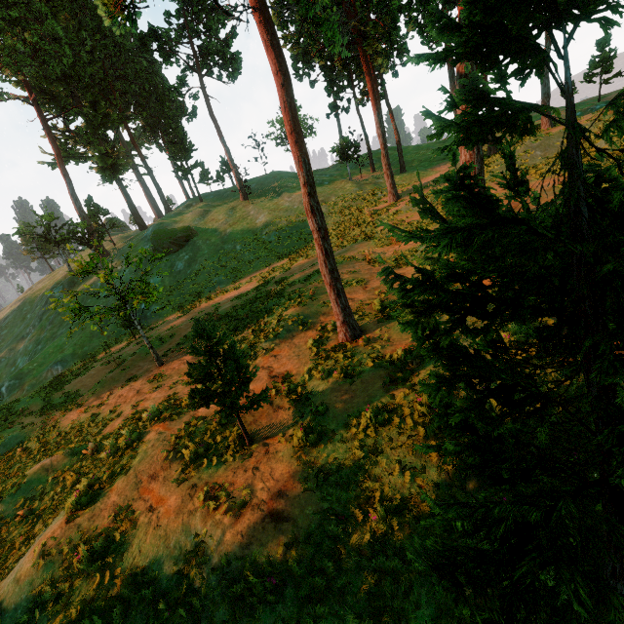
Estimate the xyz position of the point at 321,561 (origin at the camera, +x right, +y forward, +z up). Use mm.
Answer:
(156, 5270, -4207)

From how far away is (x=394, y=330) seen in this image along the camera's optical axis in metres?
10.7

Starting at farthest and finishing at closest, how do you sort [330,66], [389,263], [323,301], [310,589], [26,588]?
1. [330,66]
2. [389,263]
3. [323,301]
4. [26,588]
5. [310,589]

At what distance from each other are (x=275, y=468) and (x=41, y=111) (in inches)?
2489

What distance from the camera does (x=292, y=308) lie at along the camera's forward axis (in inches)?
610

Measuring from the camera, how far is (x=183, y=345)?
20.7m

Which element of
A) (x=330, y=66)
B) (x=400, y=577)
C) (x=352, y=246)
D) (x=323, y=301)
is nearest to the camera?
(x=400, y=577)

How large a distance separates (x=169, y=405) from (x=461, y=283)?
1332 centimetres

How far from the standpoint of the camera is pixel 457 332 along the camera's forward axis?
26.6ft

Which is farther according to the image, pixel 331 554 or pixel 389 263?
pixel 389 263

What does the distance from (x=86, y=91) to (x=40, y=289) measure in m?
34.5

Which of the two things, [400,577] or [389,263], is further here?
[389,263]

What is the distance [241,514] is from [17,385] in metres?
37.9

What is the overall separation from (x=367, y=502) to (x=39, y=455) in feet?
56.5

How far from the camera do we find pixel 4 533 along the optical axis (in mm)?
10039

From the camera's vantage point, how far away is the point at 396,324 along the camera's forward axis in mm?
10977

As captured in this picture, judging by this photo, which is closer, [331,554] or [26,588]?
[331,554]

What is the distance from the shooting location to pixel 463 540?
4625 millimetres

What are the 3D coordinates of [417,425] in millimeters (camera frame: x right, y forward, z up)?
(2160, 6371, -2319)

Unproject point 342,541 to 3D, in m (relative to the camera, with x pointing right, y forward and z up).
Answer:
(0.53, 5.41, -3.98)

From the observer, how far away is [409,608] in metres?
4.28

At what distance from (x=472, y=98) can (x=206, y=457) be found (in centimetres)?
917

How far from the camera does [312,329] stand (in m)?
13.5
